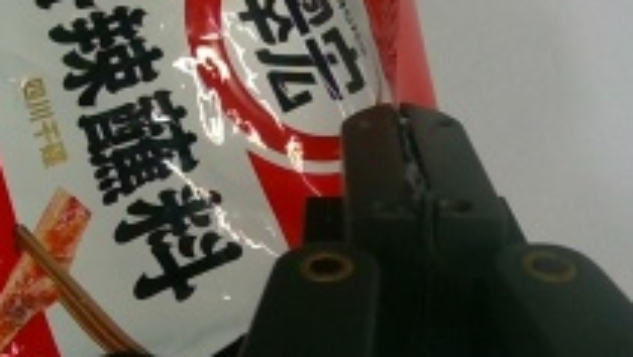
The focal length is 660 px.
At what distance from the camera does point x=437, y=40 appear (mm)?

Roughly 177 millimeters.

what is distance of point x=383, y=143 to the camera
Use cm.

Approximately 10.4 centimeters.

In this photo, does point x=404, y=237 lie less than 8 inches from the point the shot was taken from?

yes

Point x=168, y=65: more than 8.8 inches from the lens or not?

no

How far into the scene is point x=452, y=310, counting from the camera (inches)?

About 3.2 inches.

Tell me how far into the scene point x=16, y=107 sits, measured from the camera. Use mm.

173 millimeters from the camera.

